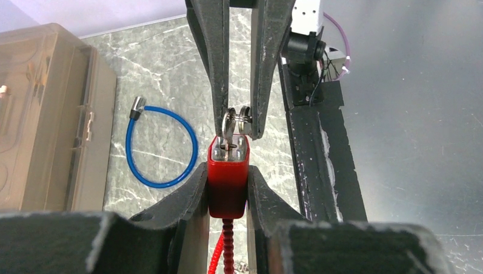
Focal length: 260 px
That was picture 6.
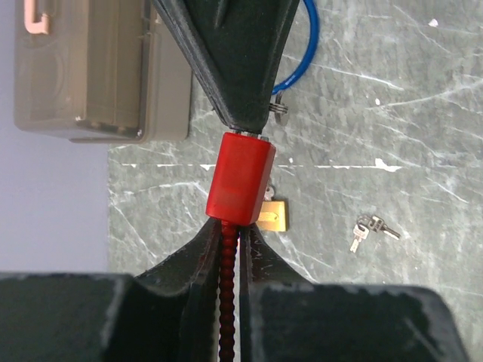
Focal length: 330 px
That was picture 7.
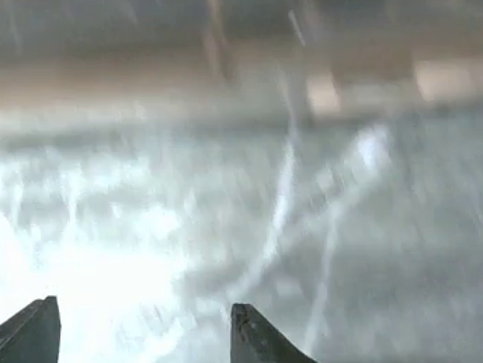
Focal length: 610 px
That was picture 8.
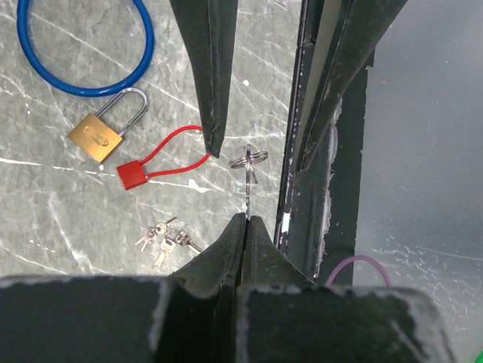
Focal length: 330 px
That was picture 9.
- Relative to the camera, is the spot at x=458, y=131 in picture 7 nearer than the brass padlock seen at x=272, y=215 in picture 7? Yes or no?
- Yes
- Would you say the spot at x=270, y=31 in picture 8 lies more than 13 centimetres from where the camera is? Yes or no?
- Yes
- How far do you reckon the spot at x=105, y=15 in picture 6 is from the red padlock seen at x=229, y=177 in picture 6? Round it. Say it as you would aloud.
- Eighty-nine centimetres
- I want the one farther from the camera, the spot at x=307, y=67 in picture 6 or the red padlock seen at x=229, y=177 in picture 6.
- The spot at x=307, y=67 in picture 6
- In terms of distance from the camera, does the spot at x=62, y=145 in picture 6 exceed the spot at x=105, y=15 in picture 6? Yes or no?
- No
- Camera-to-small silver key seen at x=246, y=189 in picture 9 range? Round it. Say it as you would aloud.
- Forty-eight centimetres
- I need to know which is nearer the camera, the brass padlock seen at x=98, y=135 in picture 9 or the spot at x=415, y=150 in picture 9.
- The brass padlock seen at x=98, y=135 in picture 9
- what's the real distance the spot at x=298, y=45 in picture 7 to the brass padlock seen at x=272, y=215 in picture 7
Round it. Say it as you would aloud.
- Twenty-five centimetres
